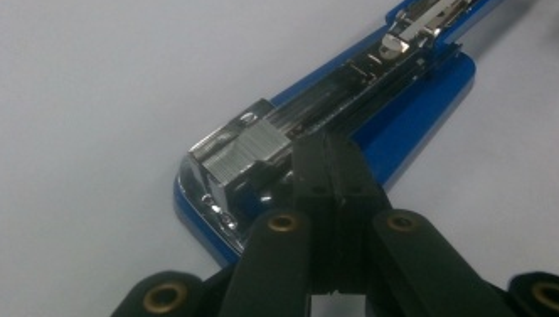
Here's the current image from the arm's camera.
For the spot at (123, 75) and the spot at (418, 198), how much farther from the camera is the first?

3.9 centimetres.

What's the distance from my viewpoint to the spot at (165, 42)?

18.4 centimetres.

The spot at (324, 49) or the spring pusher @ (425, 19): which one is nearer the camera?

The spring pusher @ (425, 19).

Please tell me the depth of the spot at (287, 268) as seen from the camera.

6.0 centimetres.

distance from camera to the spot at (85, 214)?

13.3 centimetres.

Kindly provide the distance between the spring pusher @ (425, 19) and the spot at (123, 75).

13.5 centimetres.

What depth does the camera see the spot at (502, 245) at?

12.2 centimetres.

